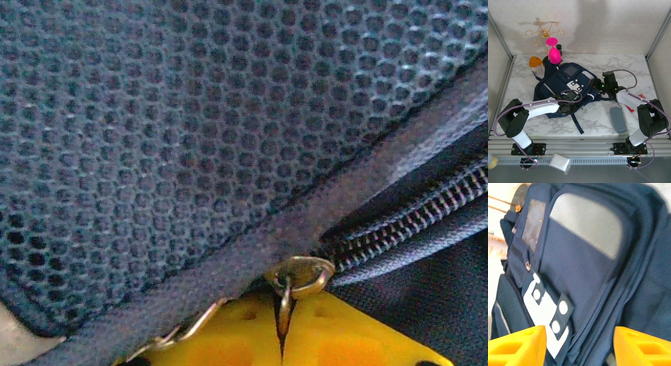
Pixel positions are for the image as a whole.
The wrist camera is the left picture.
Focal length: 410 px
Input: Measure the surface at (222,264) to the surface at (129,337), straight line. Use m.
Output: 0.020 metres
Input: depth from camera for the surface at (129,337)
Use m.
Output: 0.069 metres
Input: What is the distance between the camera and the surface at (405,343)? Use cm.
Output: 6.7 centimetres
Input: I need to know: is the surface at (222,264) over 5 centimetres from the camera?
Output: yes
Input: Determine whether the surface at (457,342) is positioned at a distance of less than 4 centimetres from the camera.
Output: no
